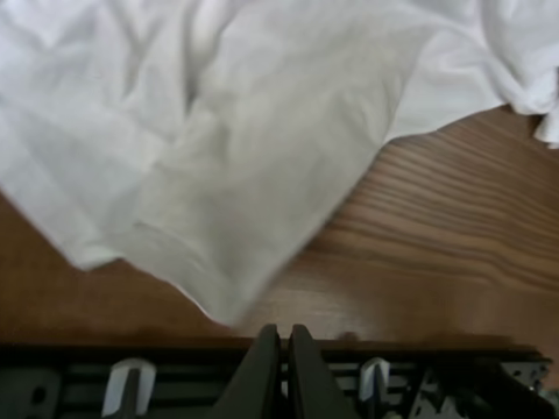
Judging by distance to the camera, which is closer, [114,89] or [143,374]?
[114,89]

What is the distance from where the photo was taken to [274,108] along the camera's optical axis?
9.84 inches

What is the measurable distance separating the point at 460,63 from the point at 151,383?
0.32 metres

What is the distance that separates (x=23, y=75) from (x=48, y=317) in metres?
0.14

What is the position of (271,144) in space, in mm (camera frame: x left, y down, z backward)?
(5, -43, -254)

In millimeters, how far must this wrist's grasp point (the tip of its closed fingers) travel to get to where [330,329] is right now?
238

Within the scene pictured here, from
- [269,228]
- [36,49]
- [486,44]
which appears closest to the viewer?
[36,49]

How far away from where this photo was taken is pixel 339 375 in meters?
0.31

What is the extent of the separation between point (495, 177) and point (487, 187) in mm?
13

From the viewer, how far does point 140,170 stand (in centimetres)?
22.7

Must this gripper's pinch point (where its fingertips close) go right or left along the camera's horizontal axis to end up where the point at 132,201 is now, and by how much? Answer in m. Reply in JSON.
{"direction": "left", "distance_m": 0.090}

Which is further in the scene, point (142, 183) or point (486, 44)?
point (486, 44)

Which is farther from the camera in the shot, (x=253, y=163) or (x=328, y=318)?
(x=328, y=318)

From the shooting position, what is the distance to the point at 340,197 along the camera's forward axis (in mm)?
289

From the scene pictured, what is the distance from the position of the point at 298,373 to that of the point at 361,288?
0.27m

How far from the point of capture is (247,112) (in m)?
0.24

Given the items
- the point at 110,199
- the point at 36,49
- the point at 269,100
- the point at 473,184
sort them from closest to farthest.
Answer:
the point at 36,49, the point at 110,199, the point at 269,100, the point at 473,184

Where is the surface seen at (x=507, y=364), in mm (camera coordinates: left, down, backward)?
(-249, 170, -402)

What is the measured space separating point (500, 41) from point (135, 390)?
14.96 inches

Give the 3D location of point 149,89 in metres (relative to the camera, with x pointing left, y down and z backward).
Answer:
(0.074, -0.069, -0.218)

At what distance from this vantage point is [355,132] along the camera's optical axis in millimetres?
271

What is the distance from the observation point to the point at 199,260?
0.25 m

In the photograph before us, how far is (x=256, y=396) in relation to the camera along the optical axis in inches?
2.40

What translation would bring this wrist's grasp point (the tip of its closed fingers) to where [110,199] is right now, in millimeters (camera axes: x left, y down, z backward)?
(101, -40, -129)

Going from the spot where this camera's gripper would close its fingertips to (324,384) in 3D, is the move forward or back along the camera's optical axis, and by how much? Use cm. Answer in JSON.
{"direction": "back", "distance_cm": 3.1}

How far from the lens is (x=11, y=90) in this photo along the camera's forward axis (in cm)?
19.3

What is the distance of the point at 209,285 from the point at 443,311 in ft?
0.81
